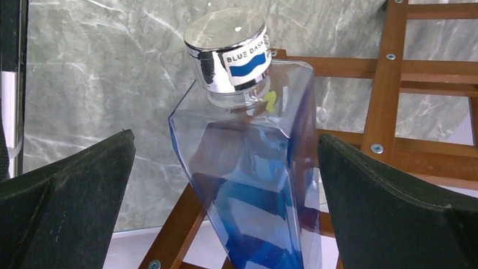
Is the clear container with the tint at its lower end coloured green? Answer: No, it's blue.
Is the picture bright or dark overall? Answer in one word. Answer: Bright
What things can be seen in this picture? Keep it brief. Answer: Bottle, wooden slats, dark gripper fingers, grey marbled surface.
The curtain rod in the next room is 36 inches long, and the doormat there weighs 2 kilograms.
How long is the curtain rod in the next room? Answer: The curtain rod is 36 inches long.
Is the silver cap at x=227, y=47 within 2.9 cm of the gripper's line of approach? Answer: No.
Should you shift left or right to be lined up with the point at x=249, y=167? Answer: Right.
